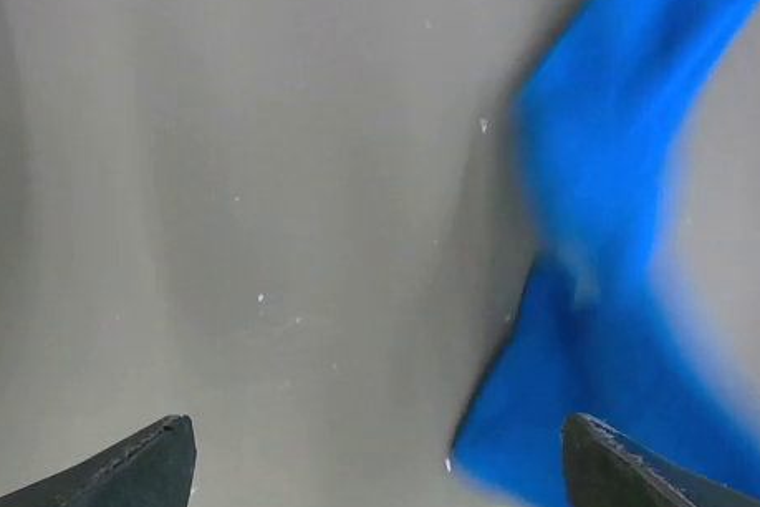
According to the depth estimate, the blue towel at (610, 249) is 39.7 centimeters from the camera.
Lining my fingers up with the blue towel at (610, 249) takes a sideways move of 14.4 centimeters right.
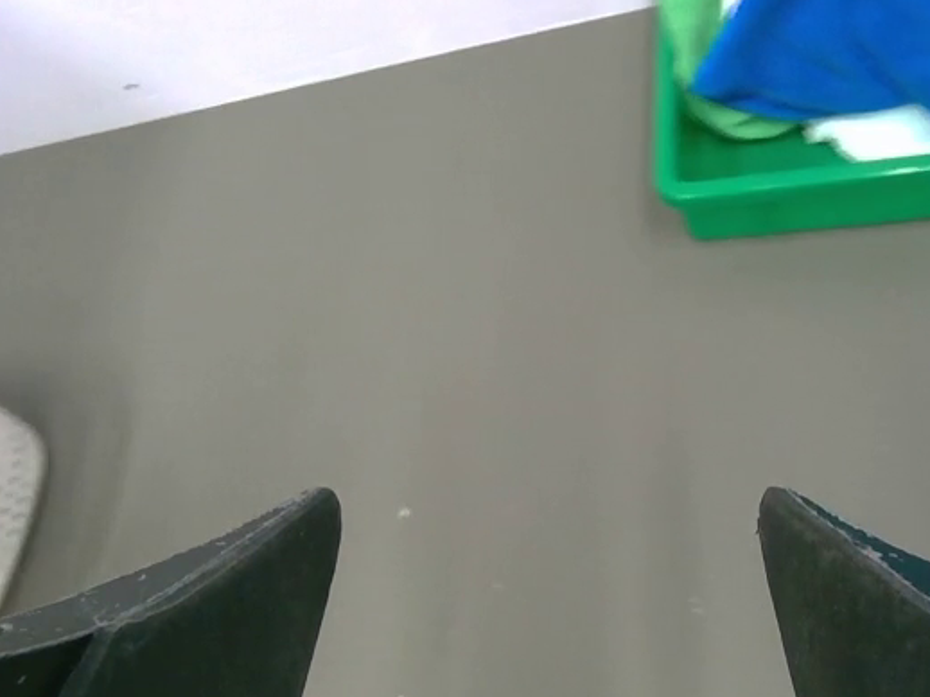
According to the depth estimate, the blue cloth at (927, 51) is 39.1 centimeters from the camera.
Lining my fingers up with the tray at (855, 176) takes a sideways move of 16.0 centimeters right.
